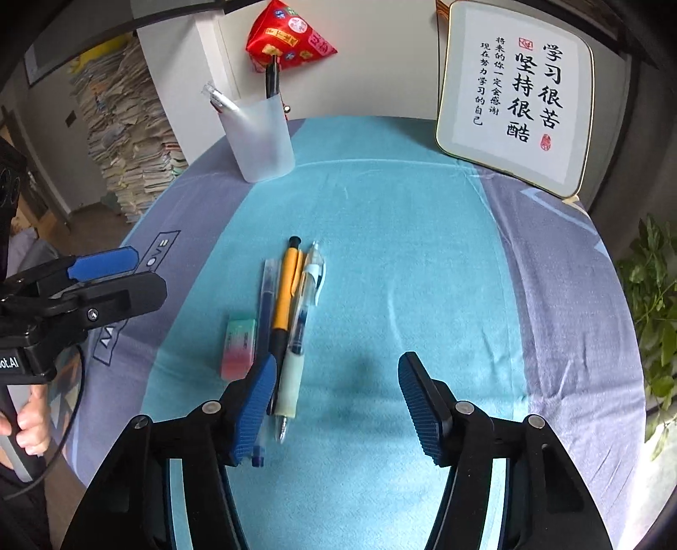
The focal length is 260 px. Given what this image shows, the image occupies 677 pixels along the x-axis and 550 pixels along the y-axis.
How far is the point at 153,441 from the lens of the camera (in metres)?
0.056

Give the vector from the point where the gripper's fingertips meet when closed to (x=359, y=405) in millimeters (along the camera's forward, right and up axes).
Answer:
(1, 11, -26)

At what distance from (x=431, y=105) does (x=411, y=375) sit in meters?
0.627

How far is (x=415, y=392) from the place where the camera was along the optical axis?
9.2 centimetres

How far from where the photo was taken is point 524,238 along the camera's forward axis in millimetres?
181

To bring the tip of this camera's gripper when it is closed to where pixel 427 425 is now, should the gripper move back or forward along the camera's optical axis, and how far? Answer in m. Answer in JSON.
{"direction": "back", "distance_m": 0.053}

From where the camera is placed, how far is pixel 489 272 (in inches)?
6.62

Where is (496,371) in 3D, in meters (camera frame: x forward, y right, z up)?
(0.128, 0.095, -0.048)

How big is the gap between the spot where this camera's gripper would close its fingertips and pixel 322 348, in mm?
26

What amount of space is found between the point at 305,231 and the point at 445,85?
250 millimetres

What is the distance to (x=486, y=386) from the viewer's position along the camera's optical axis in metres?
0.124

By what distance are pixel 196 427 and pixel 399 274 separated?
153mm

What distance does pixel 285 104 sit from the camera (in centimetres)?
55.3

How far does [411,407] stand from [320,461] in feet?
0.199

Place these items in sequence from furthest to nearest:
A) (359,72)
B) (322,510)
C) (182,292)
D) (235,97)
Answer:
(235,97) → (359,72) → (182,292) → (322,510)

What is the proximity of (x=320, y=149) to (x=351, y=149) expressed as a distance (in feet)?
0.133

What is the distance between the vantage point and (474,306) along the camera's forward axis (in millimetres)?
155

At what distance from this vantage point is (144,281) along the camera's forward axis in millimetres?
92

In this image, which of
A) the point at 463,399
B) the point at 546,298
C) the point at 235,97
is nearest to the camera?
the point at 463,399

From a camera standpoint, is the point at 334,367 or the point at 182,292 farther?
the point at 182,292

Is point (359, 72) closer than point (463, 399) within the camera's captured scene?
No

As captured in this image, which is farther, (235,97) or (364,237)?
(235,97)

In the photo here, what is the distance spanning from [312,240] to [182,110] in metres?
0.728

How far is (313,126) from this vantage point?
36.3 cm

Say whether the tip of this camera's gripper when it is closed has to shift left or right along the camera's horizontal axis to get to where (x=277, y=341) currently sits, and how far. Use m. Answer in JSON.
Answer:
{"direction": "left", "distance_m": 0.036}

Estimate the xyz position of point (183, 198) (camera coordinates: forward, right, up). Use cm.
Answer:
(28.7, -20.2, 12.0)

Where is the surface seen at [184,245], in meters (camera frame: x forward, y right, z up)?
(0.229, -0.153, 0.044)
